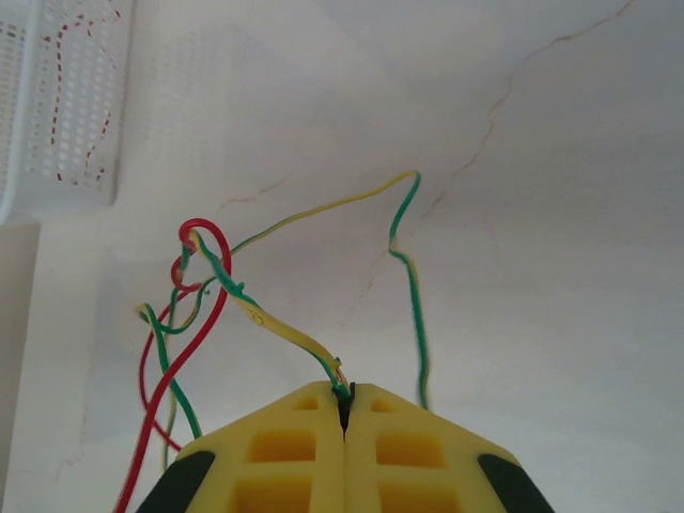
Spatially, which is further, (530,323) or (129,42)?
(129,42)

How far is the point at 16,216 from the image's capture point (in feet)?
1.22

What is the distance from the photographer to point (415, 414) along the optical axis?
3.02 inches

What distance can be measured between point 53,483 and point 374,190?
19.64 inches

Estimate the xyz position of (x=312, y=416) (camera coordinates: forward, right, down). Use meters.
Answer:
(0.076, -0.005, 0.029)

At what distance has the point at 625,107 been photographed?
183mm

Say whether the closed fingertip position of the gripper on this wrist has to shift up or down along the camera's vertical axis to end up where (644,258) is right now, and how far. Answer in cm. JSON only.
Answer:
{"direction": "up", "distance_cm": 3.3}

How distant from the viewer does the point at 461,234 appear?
8.74 inches

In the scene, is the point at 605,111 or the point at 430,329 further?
the point at 430,329

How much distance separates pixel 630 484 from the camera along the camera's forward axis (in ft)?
0.55

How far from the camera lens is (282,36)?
1.067 ft

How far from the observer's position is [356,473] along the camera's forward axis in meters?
0.06

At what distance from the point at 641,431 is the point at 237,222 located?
10.91 inches

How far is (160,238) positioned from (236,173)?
113 mm

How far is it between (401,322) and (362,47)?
7.11 inches

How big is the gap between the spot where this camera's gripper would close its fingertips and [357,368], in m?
0.16

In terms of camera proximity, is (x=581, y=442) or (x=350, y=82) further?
(x=350, y=82)

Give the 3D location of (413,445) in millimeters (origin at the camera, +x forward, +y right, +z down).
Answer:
(73, 13, 33)

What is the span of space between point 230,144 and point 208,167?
3.0 centimetres

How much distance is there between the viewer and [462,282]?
0.717 ft

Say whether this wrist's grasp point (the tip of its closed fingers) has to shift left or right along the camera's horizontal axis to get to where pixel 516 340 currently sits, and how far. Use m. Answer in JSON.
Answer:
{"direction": "right", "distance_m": 0.083}

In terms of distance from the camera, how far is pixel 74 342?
1.572ft

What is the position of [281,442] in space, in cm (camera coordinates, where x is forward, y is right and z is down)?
(7.3, -1.0, 3.2)

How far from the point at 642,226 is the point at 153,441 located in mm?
389

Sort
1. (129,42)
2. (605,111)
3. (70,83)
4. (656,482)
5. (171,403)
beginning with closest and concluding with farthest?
1. (656,482)
2. (605,111)
3. (171,403)
4. (70,83)
5. (129,42)

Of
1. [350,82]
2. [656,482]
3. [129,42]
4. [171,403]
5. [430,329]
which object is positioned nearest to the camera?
[656,482]

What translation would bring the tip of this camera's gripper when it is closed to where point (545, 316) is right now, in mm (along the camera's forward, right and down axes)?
(99, 94, -6)
